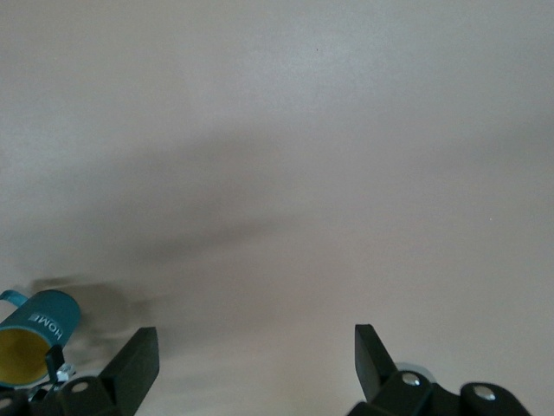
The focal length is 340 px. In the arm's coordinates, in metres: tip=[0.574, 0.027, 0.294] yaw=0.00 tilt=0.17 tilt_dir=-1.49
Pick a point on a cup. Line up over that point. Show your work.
Cup: at (37, 336)
Where the gripper would land: (265, 191)
Gap right in the image ≈ -0.282 m
Gap up in the image ≈ -0.161 m
Image right, in the arm's axes = (cos(yaw), sin(yaw)) = (cos(0.00), sin(0.00)) = (1.000, 0.000)
Image up, in the arm's axes = (-sin(yaw), cos(yaw)) = (0.000, 1.000)
Move = gap right × image right + gap up × image up = -0.282 × (1.000, 0.000) + (-0.161) × (0.000, 1.000) = (-0.282, -0.161) m
Target = tip + move = (0.574, 0.027) + (-0.282, -0.161) = (0.292, -0.134) m
Distance to move = √((-0.282)² + (-0.161)²) = 0.325 m
Lined up to begin with (within 0.02 m)? 0.325 ≥ 0.02, so no
